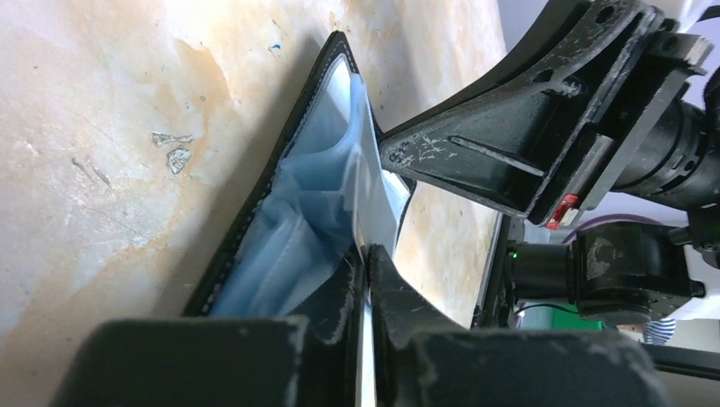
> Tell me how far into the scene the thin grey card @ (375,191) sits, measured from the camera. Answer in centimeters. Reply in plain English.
Somewhere near 16.2 centimeters.
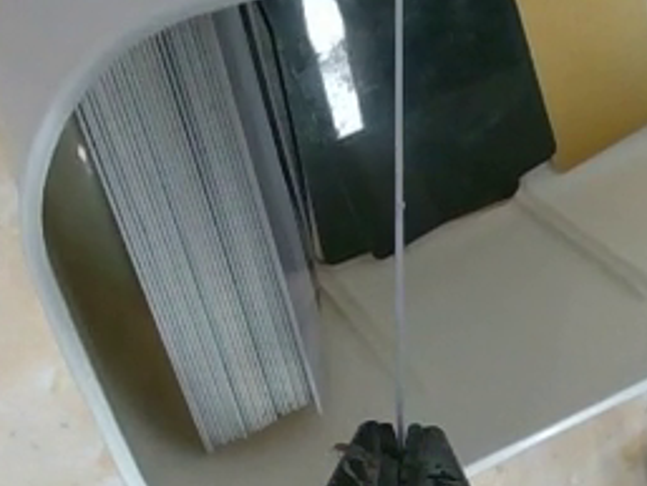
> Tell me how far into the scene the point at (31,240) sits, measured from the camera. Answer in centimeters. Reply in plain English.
Somewhere near 15.0 centimeters.
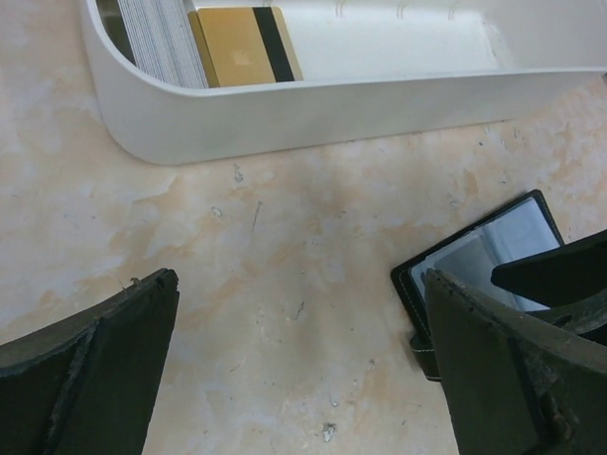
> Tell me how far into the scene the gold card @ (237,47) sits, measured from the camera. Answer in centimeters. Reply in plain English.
Somewhere near 24.9 centimeters.
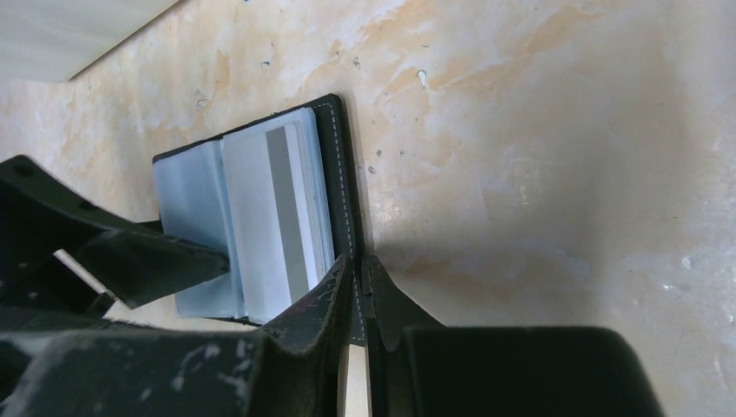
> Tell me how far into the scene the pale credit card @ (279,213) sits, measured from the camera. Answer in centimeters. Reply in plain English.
Somewhere near 16.7 centimeters.
